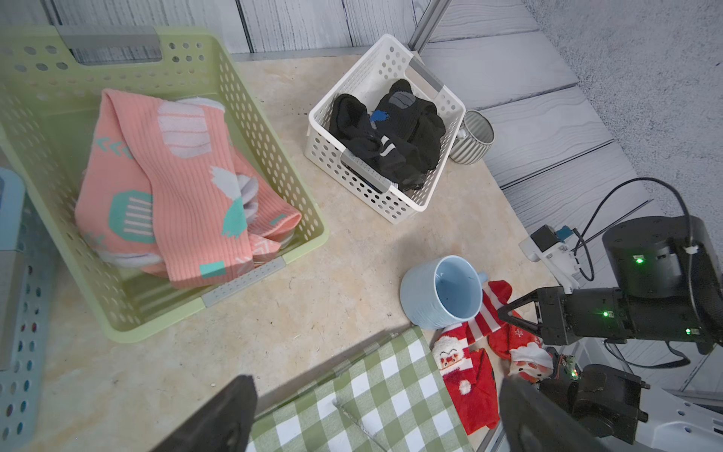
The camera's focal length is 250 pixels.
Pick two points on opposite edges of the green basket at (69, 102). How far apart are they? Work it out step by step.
Actual size ≈ 28.9 cm
Opposite edges: (76, 28), (225, 296)
Size in the image = sqrt((225 - 76)^2 + (296 - 28)^2) = 307 px
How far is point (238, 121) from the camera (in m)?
0.365
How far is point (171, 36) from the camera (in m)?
0.293
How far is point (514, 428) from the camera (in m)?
0.082
